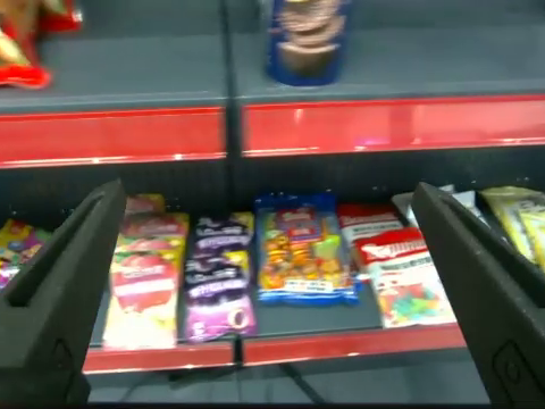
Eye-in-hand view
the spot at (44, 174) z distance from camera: 68 centimeters.
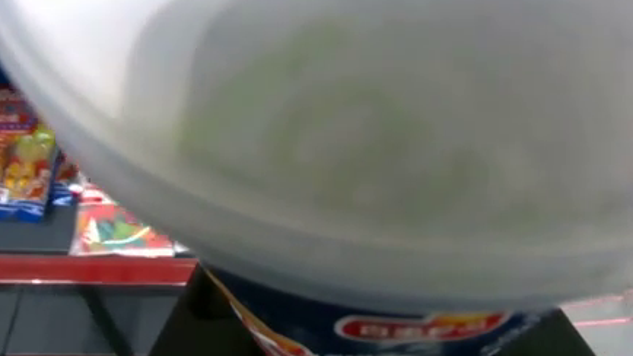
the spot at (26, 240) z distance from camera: 60 centimeters.
